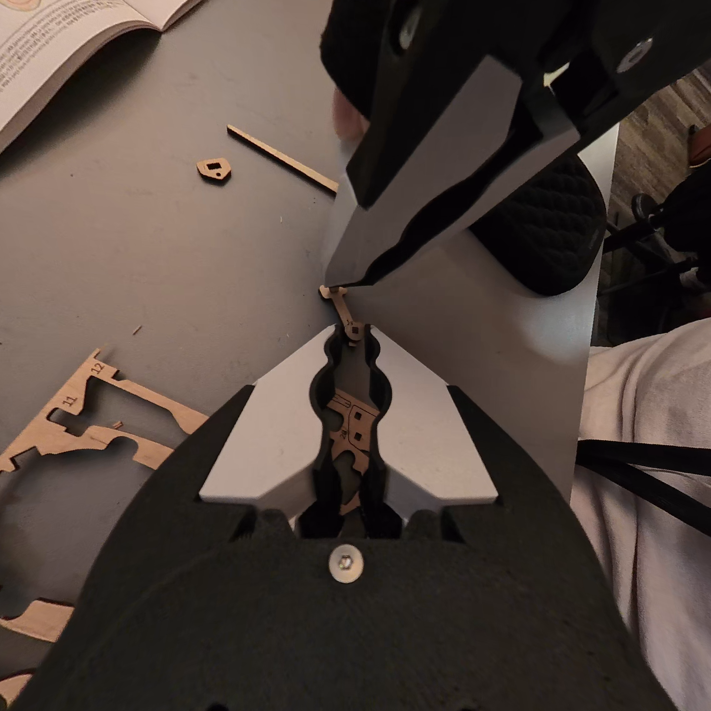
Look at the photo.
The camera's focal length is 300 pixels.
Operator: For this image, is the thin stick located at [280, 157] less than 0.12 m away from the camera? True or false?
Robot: false
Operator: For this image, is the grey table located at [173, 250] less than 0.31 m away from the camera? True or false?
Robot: true
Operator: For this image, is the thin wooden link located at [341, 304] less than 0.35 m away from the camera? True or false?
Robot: true
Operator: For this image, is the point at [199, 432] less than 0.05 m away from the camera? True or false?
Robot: false
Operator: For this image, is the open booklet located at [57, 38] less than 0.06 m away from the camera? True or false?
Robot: false
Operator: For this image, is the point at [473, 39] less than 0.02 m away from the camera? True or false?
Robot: false
